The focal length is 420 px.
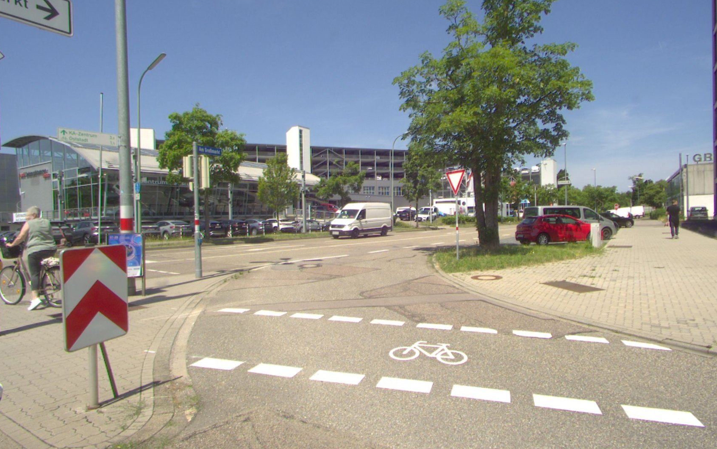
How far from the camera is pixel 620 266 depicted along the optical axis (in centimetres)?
1143

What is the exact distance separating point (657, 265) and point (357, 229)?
2045 centimetres

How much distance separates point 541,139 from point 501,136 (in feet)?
12.4

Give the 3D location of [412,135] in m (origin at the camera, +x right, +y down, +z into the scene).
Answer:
(2.29, -3.63, 17.49)

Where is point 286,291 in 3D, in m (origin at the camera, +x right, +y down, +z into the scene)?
(-1.54, 1.39, 9.00)

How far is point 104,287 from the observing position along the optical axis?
11.3ft

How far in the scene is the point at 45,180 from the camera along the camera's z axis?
49421 mm

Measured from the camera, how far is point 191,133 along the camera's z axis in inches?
1000

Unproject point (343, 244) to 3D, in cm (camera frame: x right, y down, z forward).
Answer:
(-88, 112, 2469)

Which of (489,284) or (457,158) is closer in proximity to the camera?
(489,284)

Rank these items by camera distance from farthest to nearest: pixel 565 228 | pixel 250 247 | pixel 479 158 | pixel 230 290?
pixel 250 247 > pixel 565 228 > pixel 479 158 > pixel 230 290

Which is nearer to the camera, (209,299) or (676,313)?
(676,313)

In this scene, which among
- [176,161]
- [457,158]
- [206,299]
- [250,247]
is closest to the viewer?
[206,299]

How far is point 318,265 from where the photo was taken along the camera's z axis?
1347 centimetres

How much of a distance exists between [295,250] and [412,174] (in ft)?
85.2

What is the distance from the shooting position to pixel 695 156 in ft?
183

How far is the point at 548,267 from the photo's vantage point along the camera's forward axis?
1186cm

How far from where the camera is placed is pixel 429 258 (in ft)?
50.0

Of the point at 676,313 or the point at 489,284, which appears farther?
the point at 489,284

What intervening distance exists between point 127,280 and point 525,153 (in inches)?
511

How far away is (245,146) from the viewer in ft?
84.1

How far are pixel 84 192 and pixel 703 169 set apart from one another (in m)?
82.0

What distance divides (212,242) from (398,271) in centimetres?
1603
